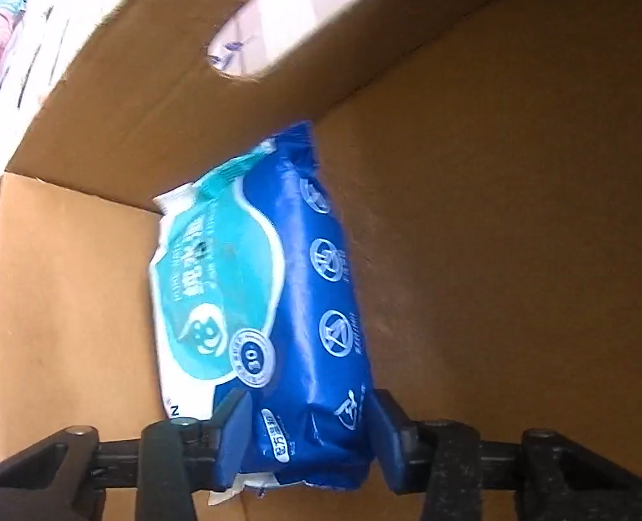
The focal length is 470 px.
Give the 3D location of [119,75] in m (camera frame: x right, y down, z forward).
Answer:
(-0.082, -0.077, 0.173)

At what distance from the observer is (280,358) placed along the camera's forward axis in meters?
0.14

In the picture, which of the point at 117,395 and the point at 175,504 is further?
the point at 117,395

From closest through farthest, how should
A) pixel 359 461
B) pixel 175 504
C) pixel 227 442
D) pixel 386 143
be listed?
pixel 175 504
pixel 227 442
pixel 359 461
pixel 386 143

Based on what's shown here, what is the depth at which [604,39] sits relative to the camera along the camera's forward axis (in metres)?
0.14

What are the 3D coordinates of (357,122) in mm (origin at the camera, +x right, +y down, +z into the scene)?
(17, -62, 207)

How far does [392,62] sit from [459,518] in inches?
7.47

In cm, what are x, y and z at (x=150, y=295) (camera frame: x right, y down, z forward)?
(-8.3, 1.7, 22.0)

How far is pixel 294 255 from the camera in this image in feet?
0.48

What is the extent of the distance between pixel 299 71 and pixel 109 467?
0.565 ft

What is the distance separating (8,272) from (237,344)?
10.7 centimetres

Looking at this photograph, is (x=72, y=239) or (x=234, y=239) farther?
(x=72, y=239)

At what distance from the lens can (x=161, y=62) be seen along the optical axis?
0.574ft

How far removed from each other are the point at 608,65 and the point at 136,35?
0.18 m

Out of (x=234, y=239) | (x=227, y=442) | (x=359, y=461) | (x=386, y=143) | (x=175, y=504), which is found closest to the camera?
(x=175, y=504)

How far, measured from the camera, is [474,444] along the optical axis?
0.08 metres

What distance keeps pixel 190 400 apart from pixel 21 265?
9.4 centimetres

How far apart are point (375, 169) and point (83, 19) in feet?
2.98

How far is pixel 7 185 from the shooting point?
183 millimetres

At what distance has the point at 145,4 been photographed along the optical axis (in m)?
0.15

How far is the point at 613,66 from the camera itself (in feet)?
0.46

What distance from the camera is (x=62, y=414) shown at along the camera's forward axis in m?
0.16

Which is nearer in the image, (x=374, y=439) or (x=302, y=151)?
(x=374, y=439)
